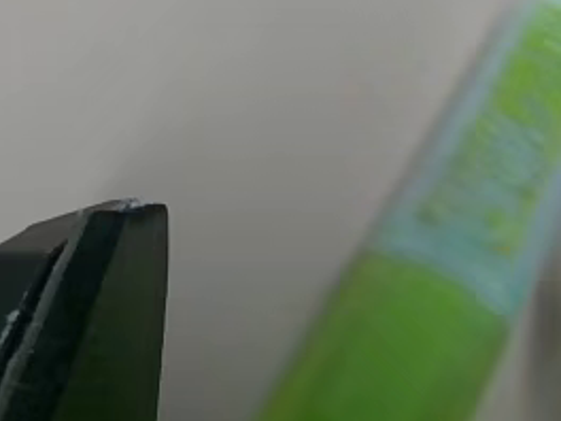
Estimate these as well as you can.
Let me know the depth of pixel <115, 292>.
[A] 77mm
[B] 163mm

A

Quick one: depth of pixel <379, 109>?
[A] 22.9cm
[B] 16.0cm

B

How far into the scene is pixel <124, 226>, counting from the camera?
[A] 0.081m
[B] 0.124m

A

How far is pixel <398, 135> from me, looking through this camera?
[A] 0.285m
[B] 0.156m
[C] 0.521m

B

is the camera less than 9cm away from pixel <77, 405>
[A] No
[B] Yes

B

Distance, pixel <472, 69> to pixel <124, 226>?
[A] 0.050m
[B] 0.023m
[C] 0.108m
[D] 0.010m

C

